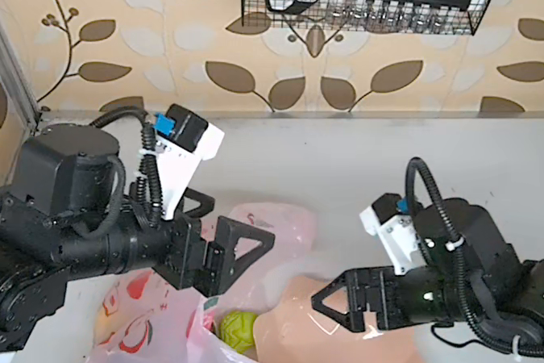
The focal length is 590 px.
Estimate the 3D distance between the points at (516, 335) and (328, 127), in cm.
77.2
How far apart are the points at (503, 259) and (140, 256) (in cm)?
32.8
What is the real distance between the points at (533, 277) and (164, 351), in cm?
44.2
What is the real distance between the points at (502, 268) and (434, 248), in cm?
6.4
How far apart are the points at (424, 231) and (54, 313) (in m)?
0.330
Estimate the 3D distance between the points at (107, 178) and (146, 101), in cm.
83.8
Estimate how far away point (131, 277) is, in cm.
49.1
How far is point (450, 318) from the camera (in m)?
0.593
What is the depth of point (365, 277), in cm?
63.5
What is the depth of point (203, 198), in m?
0.613
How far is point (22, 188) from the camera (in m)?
0.415
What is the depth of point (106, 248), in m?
0.462
